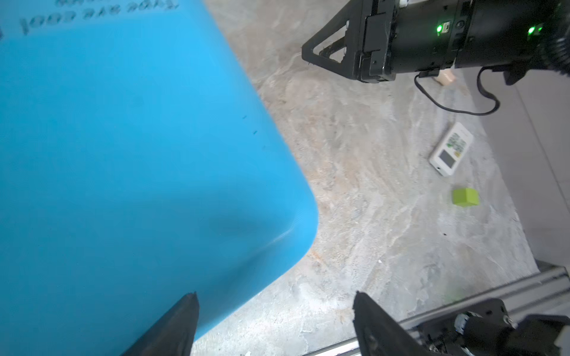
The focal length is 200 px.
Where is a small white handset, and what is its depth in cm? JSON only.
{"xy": [450, 149], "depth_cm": 45.9}
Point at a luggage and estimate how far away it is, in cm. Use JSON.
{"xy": [123, 154], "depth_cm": 11.7}
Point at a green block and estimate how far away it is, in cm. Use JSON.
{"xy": [465, 197], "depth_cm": 42.6}
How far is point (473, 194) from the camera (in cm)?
43.1
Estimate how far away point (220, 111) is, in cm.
13.9
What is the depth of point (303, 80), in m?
0.433
